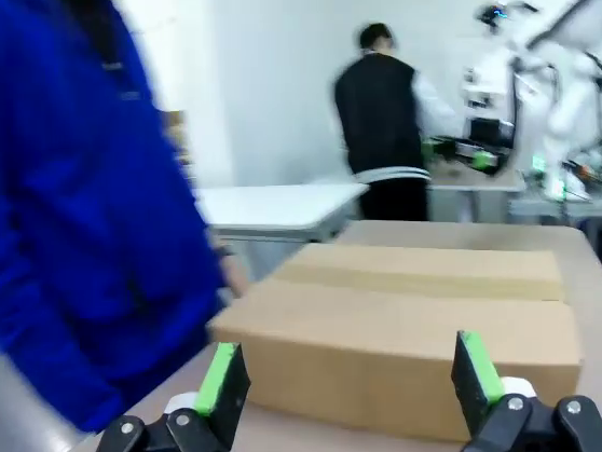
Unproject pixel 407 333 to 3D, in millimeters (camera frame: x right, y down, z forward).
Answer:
(92, 94, 324)

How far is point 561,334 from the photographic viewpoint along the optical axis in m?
0.268

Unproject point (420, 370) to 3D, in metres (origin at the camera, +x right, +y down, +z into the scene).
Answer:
(0.096, 0.116, 0.291)

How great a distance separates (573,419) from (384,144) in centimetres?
149.7

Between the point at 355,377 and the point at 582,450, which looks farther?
the point at 355,377

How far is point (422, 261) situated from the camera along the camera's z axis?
1.554 feet

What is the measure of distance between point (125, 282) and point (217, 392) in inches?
14.09

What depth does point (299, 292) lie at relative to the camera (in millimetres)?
434

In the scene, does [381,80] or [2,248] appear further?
[381,80]

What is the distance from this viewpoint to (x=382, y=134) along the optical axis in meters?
1.495

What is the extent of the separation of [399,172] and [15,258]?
1375mm

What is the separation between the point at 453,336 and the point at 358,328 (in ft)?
0.284

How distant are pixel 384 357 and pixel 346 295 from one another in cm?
12.2

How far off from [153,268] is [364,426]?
0.301m

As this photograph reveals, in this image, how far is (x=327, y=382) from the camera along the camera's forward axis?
13.20 inches

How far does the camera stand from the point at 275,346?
34.7 cm

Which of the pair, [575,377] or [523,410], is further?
[575,377]

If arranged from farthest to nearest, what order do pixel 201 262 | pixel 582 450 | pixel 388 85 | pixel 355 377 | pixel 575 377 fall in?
1. pixel 388 85
2. pixel 201 262
3. pixel 355 377
4. pixel 575 377
5. pixel 582 450

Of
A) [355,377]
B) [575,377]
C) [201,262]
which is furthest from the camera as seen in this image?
[201,262]

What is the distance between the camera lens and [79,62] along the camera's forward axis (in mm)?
360

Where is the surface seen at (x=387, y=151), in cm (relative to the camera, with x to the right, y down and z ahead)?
(34.2, -29.5, 150.3)

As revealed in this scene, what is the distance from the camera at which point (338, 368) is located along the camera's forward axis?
1.067 feet

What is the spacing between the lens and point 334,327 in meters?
0.351
